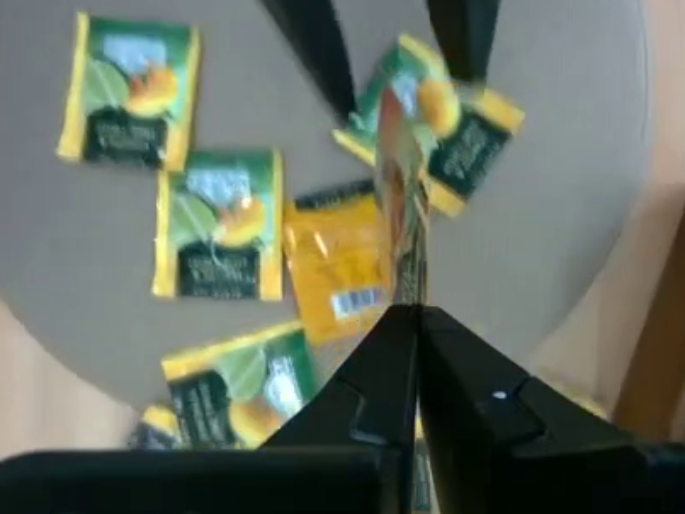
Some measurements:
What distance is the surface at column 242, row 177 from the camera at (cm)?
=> Depth: 28.4 cm.
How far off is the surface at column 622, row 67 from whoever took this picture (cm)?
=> 28.1 cm.
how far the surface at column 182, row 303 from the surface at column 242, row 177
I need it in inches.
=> Looks like 2.8 in.
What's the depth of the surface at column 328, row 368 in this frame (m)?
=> The depth is 0.290 m.
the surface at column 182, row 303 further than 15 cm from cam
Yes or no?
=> Yes
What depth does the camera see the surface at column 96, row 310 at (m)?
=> The camera is 0.293 m from the surface at column 96, row 310.
